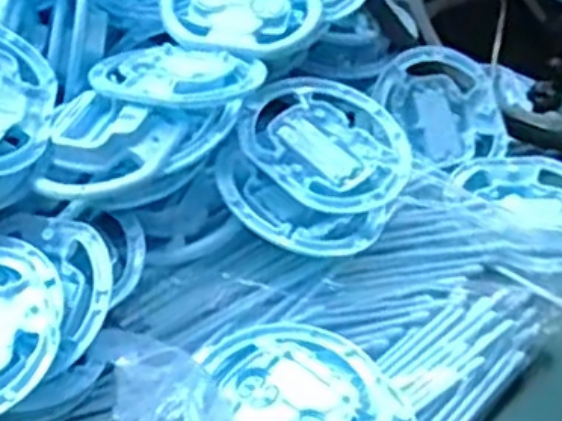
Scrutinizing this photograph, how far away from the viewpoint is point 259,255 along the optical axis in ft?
1.813

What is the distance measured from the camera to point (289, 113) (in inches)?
22.51

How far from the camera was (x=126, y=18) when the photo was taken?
24.12 inches

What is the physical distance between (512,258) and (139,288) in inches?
9.32

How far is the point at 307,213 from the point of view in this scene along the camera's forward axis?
552 mm

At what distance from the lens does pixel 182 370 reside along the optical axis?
1.642 ft

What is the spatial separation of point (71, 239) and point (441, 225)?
0.245 m

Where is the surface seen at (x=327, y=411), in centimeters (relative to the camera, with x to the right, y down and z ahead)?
(2.3, 10.7, 47.9)

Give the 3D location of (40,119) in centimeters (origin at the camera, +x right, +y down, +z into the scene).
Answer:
(-14.1, -5.4, 50.5)

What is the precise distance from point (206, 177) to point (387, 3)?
0.815 ft

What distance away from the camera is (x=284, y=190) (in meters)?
0.548

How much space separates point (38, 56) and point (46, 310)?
0.170 m

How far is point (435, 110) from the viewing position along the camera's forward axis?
0.671 m

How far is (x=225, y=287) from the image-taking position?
0.540 metres

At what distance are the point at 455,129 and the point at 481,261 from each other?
0.126 meters

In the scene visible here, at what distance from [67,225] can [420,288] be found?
0.223m

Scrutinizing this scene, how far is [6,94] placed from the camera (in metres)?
0.498

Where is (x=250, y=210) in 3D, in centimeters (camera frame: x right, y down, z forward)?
(-1.9, 0.0, 52.1)
